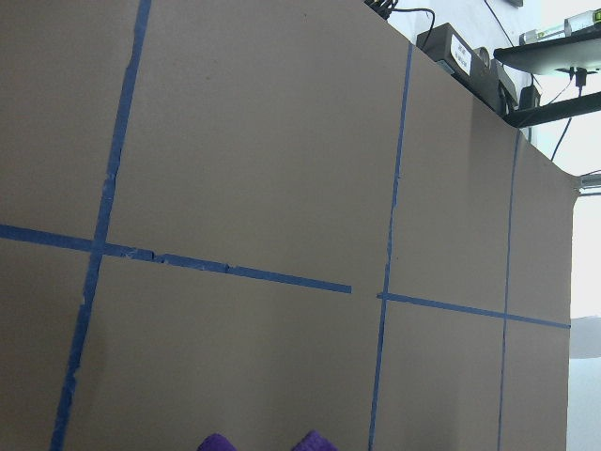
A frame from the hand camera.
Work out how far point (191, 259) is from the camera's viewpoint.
0.421 meters
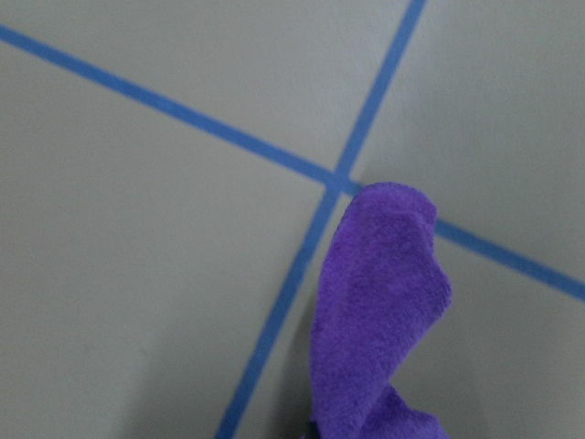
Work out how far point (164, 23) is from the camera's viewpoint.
0.280 meters
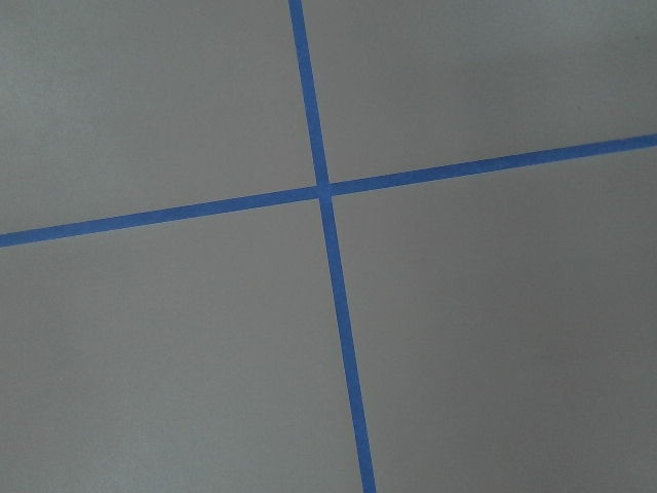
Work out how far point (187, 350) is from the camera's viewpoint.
0.375 meters
